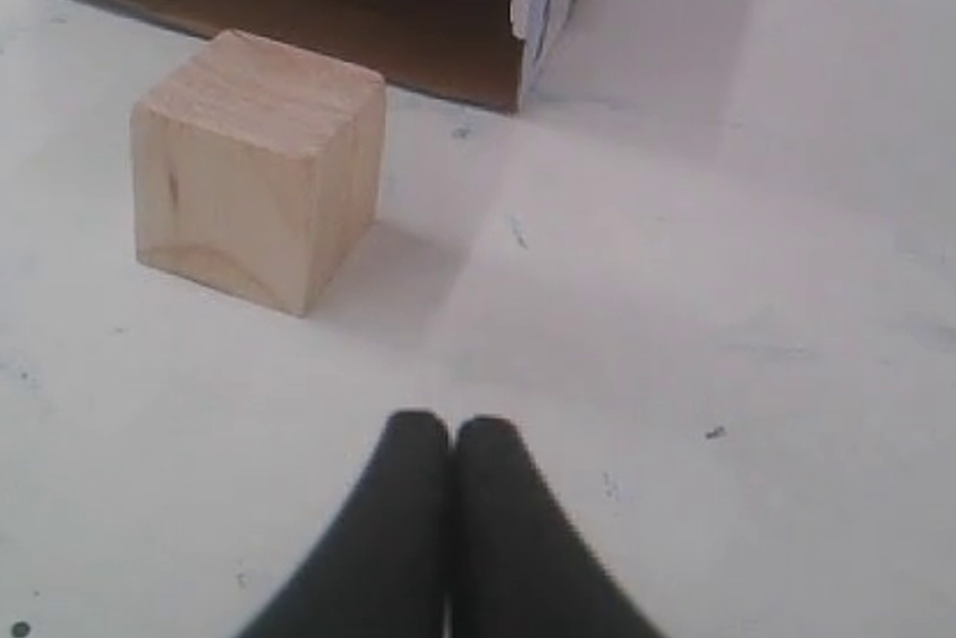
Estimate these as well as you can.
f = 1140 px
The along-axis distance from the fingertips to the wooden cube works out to 21.3 centimetres.
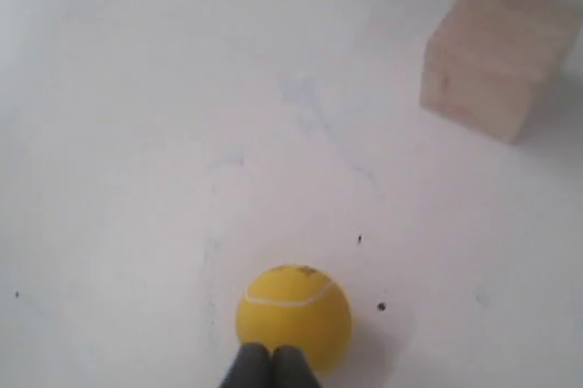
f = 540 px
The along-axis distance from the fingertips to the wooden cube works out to 18.4 centimetres.
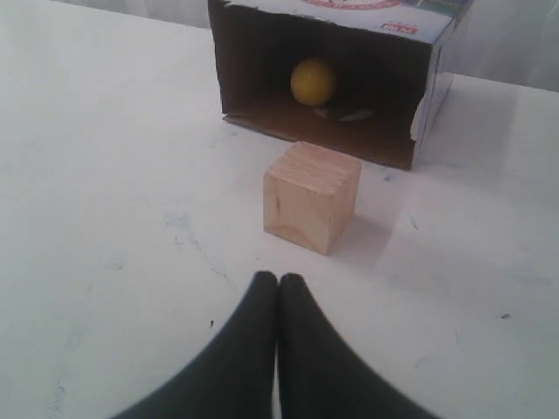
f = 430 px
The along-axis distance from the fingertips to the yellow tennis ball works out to 43.2 centimetres.
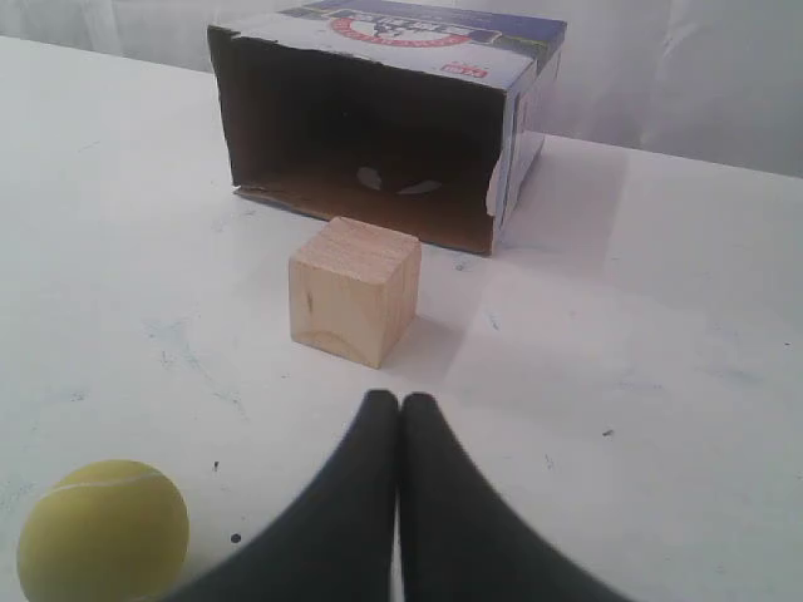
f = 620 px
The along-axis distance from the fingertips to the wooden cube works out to 21.5 centimetres.
